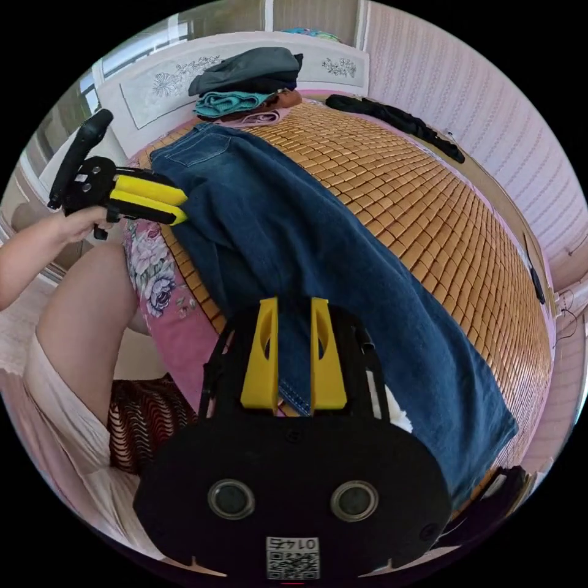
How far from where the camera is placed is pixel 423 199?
0.990 feet

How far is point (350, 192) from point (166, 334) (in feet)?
1.300

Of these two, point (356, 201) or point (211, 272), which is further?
point (356, 201)

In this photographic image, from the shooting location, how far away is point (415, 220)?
11.00 inches

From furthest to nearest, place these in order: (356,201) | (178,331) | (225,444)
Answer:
1. (356,201)
2. (178,331)
3. (225,444)

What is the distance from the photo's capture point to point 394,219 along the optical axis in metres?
0.273

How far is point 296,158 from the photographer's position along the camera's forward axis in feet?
1.062

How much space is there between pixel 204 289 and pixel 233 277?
4.8cm

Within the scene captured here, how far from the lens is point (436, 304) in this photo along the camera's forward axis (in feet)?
0.659

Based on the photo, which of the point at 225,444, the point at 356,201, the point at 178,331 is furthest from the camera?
the point at 356,201

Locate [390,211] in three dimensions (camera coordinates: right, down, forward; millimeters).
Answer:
(187, -173, 279)

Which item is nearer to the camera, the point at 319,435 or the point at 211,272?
the point at 319,435

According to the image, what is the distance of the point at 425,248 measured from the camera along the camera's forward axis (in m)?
0.255

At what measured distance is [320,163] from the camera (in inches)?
12.57

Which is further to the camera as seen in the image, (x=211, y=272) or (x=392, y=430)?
(x=211, y=272)

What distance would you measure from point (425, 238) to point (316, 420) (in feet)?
1.190

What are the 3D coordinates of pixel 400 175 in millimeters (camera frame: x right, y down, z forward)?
(277, -324, 327)

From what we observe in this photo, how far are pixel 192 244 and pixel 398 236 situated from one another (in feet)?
1.105

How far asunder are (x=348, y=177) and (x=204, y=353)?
41.4 centimetres

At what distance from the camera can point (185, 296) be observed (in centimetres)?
20.8

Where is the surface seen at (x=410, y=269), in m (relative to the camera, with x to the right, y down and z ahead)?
(0.187, -0.049, 0.238)

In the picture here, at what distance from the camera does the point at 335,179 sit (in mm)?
300
